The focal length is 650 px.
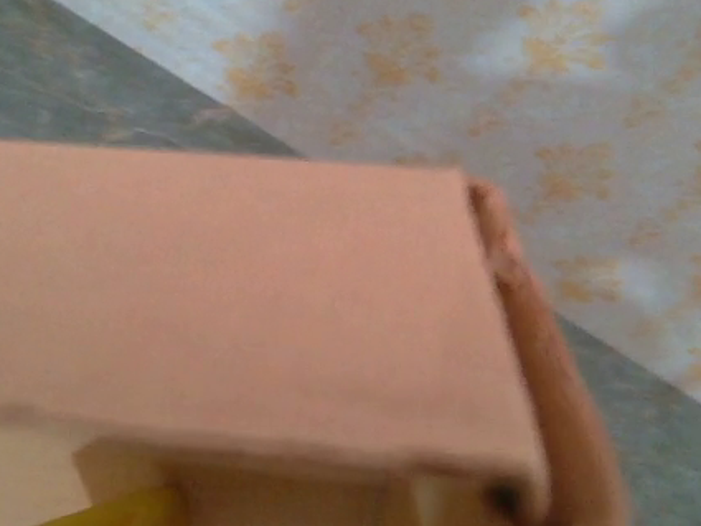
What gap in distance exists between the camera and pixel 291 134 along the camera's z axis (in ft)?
1.47

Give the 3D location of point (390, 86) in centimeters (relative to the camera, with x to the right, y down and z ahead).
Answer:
(2.5, -11.3, 41.8)

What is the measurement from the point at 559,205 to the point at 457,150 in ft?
0.27

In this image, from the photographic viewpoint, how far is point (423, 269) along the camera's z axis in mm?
81

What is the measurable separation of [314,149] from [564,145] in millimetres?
167

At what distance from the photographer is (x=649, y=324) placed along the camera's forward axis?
514 millimetres

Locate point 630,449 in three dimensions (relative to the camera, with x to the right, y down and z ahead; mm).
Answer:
(196, 131, 458)

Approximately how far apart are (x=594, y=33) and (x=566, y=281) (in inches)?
7.48

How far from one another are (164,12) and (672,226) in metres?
0.37

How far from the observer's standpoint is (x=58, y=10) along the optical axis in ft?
1.32

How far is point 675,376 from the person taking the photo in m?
0.55

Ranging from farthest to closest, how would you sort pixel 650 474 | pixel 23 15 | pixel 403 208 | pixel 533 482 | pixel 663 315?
pixel 663 315, pixel 650 474, pixel 23 15, pixel 403 208, pixel 533 482

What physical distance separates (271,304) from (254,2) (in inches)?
14.26

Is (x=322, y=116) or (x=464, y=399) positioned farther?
(x=322, y=116)

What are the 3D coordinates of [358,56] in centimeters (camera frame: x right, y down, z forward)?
(0.5, -13.0, 40.8)

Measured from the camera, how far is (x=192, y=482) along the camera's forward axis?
9.1 cm

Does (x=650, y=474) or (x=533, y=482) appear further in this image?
(x=650, y=474)

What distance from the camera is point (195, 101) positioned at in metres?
0.42

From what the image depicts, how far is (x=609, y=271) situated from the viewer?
0.49 meters

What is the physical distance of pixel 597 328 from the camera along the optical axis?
0.53m

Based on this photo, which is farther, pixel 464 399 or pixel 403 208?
pixel 403 208

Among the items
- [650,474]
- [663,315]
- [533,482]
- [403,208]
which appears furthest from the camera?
[663,315]

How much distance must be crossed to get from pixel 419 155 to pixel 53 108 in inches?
9.19
